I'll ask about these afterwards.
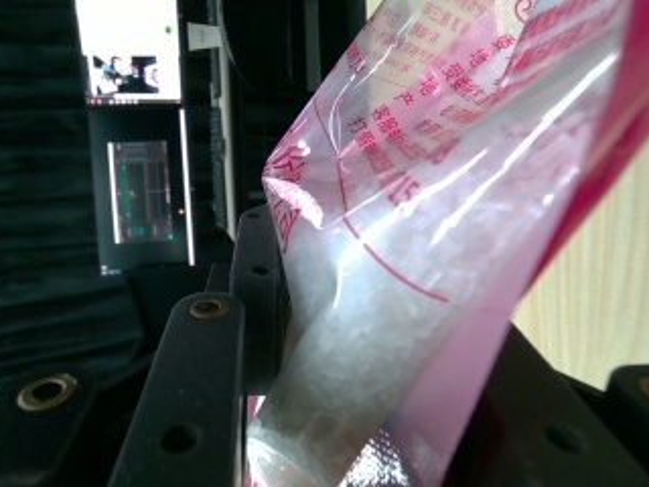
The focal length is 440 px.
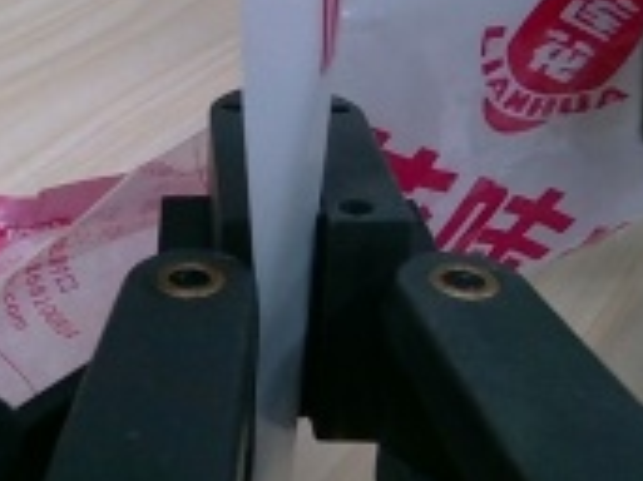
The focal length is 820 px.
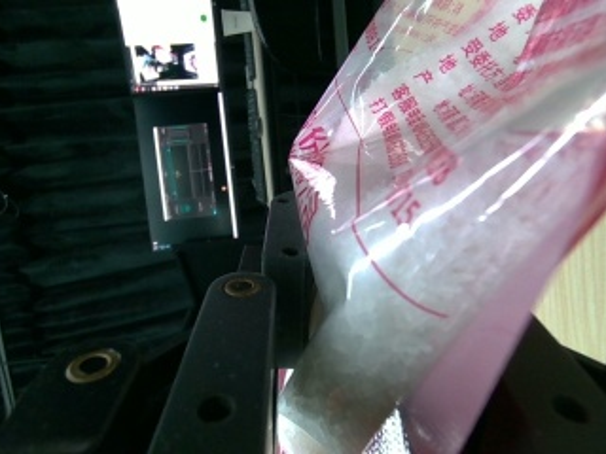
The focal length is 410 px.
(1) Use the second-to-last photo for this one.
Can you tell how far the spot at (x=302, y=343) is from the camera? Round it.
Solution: Roughly 0.1 metres from the viewpoint.
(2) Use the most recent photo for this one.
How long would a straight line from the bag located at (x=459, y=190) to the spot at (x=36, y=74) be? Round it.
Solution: The distance is about 2.4 metres.
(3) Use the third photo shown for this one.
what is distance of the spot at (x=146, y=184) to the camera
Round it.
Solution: Approximately 1.8 metres.
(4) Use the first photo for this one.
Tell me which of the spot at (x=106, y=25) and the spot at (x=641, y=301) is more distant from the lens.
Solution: The spot at (x=106, y=25).
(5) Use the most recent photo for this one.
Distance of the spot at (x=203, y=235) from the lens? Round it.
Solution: The camera is 1.8 metres from the spot at (x=203, y=235).
